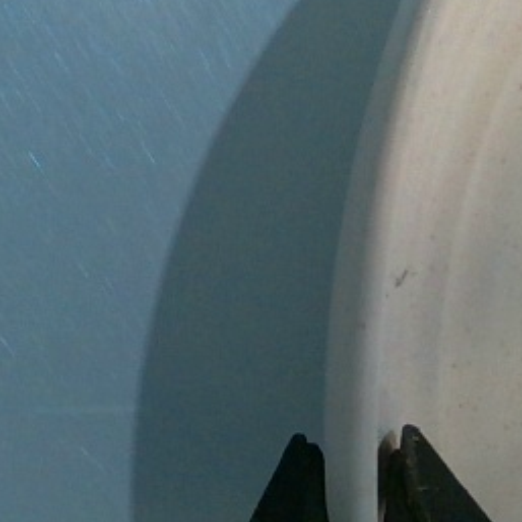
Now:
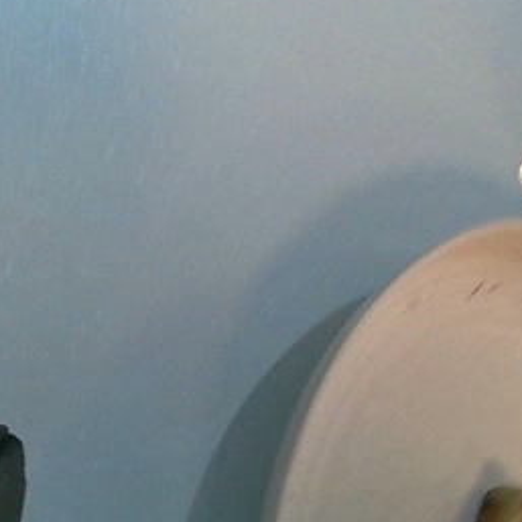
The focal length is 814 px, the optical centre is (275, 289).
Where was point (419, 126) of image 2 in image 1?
out of view
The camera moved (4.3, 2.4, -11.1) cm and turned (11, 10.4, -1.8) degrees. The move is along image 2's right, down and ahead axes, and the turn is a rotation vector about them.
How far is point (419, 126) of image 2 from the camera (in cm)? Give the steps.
Same point in image 1: out of view, so can't triangulate
Depth by eye ≈ 27.9 cm
